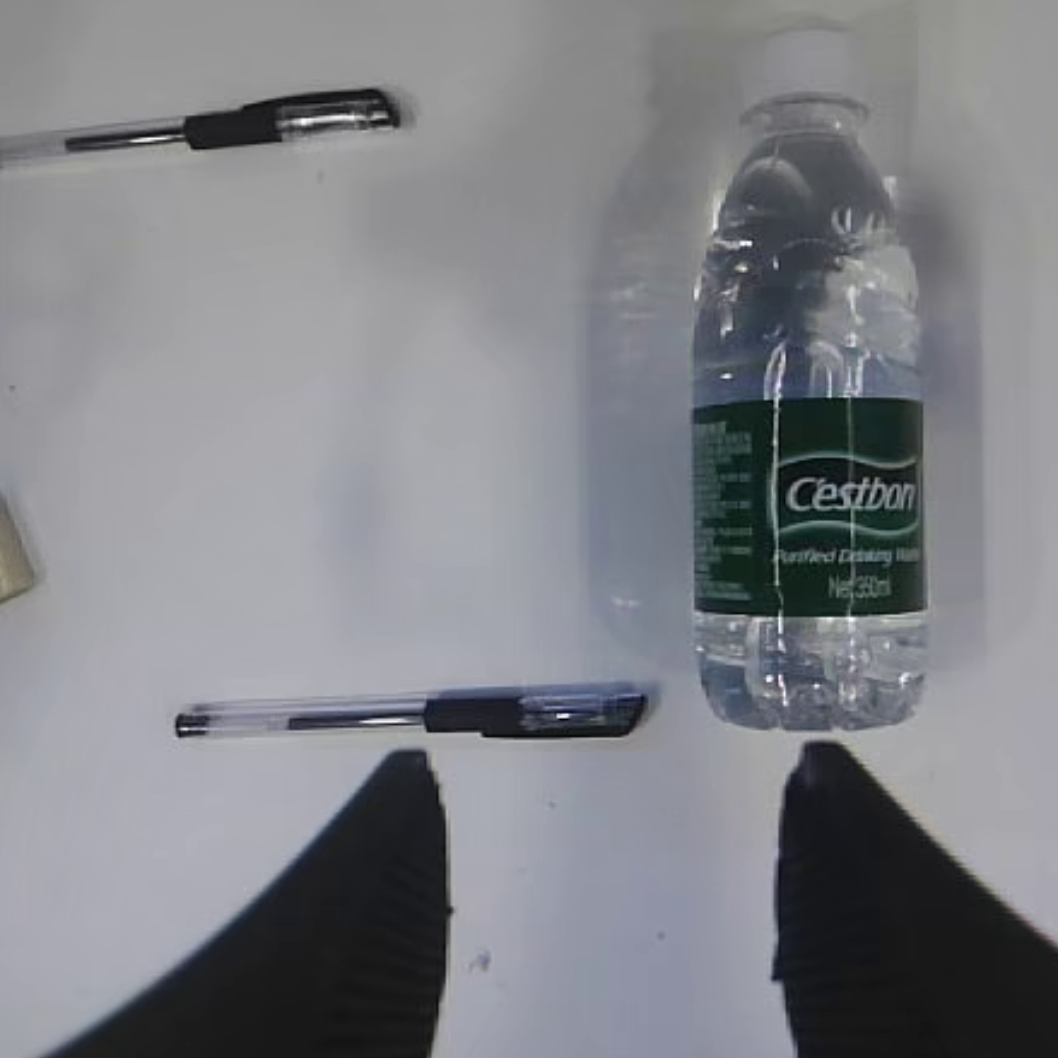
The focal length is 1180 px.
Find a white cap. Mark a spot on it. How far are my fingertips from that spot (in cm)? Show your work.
Where the fingertips would meet: at (603, 780), depth ≈ 12.1 cm
White cap: at (806, 59), depth ≈ 29.8 cm
Forward = object depth - fingertip depth = 29.8 - 12.1 = 17.7 cm
Right of the fingertips ≈ 4.9 cm
Down from the fingertips ≈ -14.4 cm
Distance = sqrt(forward^2 + right^2 + down^2) = sqrt(17.7^2 + 4.9^2 + (-14.4)^2) = 23.3 cm
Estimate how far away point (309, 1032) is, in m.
0.072
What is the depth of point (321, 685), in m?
0.374
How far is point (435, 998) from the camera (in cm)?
11.1
